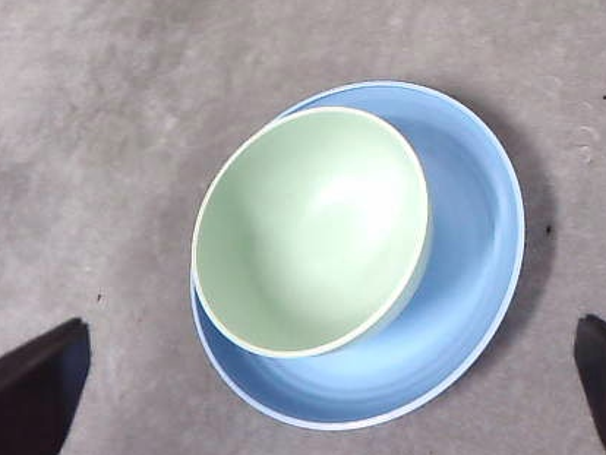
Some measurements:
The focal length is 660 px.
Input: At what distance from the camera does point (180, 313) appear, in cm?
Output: Approx. 42.7 centimetres.
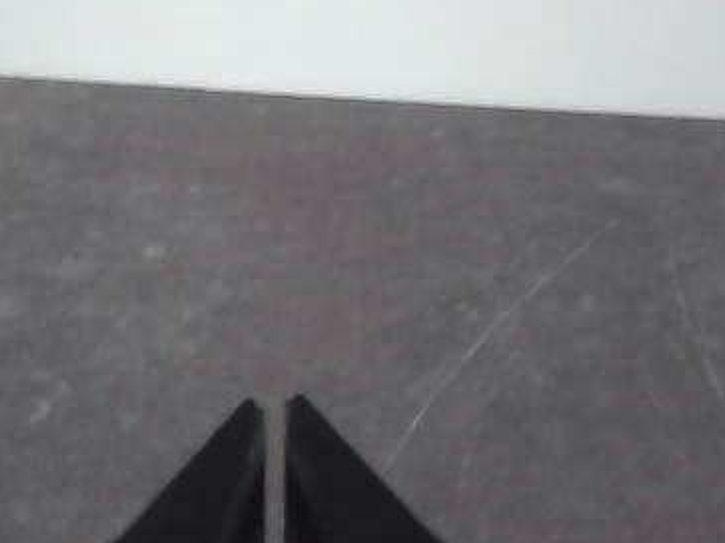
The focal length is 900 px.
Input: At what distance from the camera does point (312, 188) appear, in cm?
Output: Approx. 56.9 centimetres.
